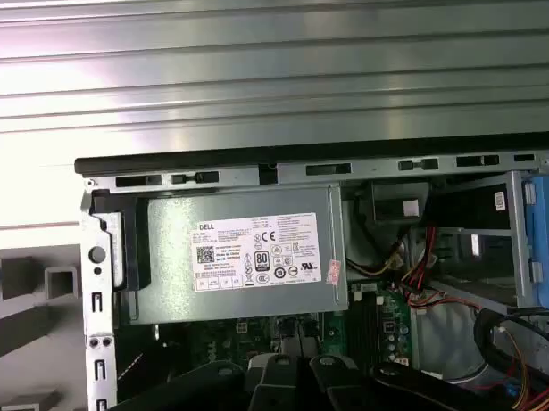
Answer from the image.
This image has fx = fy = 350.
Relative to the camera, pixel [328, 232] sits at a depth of 216mm.
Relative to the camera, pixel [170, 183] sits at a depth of 206mm.
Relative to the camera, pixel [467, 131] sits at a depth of 382mm.
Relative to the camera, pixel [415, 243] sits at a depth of 348mm.
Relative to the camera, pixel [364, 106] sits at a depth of 381mm.
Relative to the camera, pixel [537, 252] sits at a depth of 213mm.
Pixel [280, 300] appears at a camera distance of 214mm.
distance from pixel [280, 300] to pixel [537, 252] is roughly 160mm
